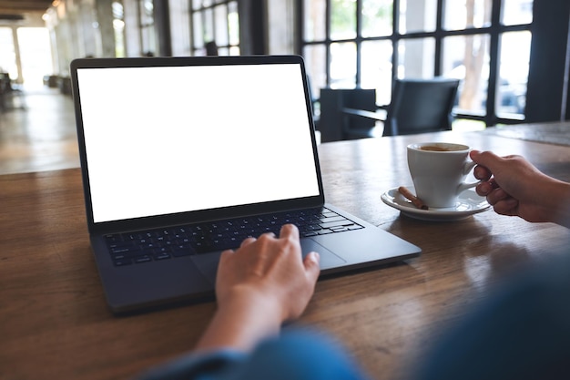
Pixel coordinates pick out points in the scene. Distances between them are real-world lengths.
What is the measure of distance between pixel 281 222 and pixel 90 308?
0.29 m

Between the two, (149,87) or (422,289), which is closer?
(422,289)

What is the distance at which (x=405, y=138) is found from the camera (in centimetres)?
164

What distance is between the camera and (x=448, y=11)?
3590 mm

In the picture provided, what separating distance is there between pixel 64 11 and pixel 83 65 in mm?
21782

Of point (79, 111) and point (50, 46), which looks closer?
point (79, 111)

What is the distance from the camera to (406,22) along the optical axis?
13.1 ft

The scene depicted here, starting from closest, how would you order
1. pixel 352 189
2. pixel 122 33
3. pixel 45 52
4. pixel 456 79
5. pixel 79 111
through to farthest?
pixel 79 111, pixel 352 189, pixel 456 79, pixel 122 33, pixel 45 52

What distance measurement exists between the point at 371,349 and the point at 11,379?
0.29m

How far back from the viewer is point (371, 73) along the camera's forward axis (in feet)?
14.8

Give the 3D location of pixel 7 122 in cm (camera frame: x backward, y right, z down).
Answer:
(-874, -461, -112)

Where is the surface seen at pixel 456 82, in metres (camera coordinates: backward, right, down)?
(-3.02, 0.98, -0.62)

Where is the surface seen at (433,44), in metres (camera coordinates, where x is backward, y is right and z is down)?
(-3.74, 1.06, -1.04)

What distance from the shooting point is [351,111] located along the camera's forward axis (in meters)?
3.71

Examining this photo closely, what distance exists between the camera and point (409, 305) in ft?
1.75

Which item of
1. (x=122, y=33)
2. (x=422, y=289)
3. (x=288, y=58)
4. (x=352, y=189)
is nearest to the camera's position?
(x=422, y=289)

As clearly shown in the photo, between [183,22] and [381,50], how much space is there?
15.9 feet

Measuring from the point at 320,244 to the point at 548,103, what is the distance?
2.74m

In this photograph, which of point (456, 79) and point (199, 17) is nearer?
point (456, 79)

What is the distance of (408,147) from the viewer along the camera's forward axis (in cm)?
86

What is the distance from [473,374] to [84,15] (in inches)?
703

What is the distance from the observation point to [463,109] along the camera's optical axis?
3.63m

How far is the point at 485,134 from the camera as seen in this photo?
1.67m
